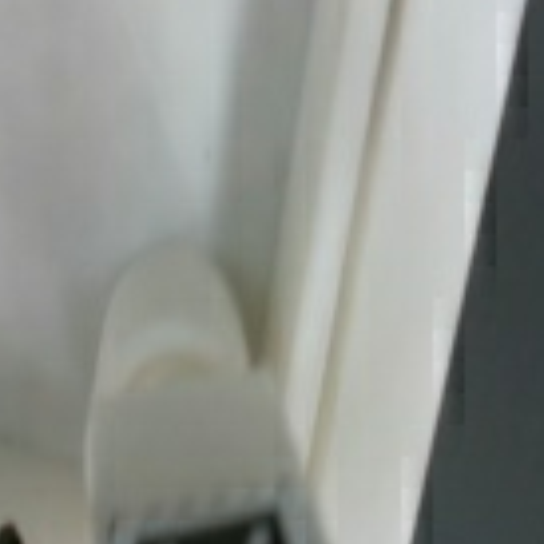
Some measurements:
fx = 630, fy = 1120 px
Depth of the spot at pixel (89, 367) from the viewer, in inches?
5.5in

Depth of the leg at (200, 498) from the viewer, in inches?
3.4in

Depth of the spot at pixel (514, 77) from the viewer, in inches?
5.6in

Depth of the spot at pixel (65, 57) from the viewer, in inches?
5.0in

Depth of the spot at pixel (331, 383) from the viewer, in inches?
4.8in

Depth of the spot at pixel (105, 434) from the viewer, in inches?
3.8in

